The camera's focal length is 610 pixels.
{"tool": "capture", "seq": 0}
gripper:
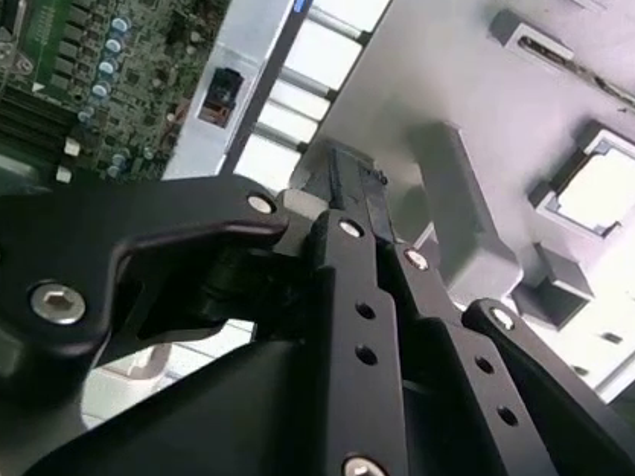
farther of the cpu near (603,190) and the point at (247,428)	cpu near (603,190)
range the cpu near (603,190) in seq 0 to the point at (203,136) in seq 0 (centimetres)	27.8
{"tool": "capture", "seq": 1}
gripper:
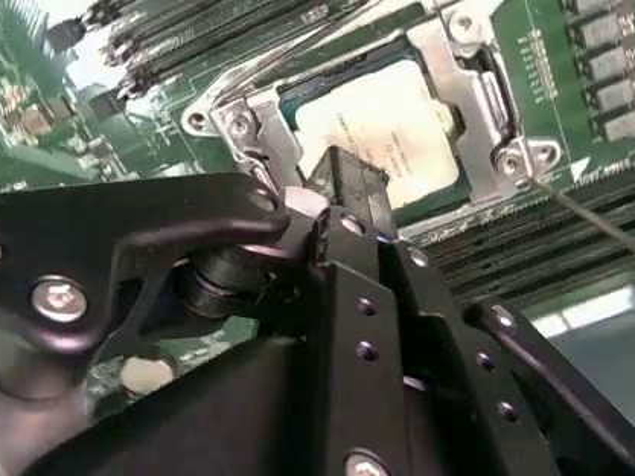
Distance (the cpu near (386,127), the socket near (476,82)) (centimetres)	2.9
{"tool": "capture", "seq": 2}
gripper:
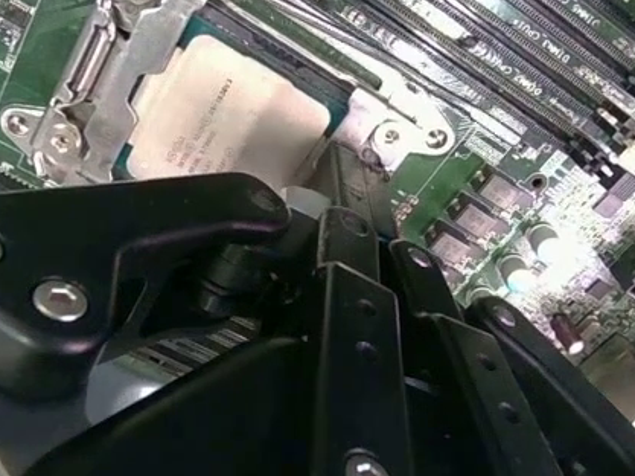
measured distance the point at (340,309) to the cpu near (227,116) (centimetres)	7.3
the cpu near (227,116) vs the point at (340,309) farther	cpu near (227,116)
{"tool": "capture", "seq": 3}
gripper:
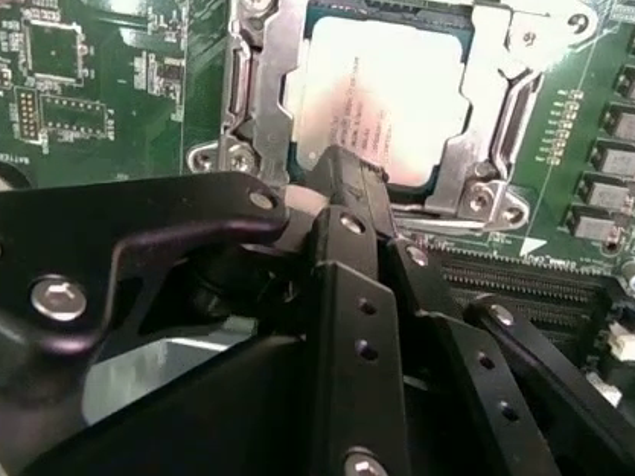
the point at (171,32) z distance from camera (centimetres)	16.4
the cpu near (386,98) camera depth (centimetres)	16.0
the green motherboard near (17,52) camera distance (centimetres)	17.1
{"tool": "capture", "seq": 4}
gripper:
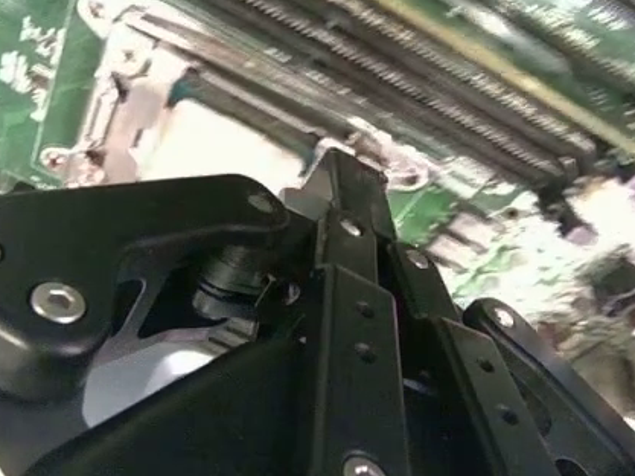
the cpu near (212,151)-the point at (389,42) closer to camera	point at (389,42)
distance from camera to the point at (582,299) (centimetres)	19.5
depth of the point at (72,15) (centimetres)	15.4
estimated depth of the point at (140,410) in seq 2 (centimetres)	6.8
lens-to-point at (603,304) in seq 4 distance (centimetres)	18.4
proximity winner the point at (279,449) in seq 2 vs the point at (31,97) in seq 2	point at (279,449) in seq 2
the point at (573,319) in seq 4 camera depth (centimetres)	20.1
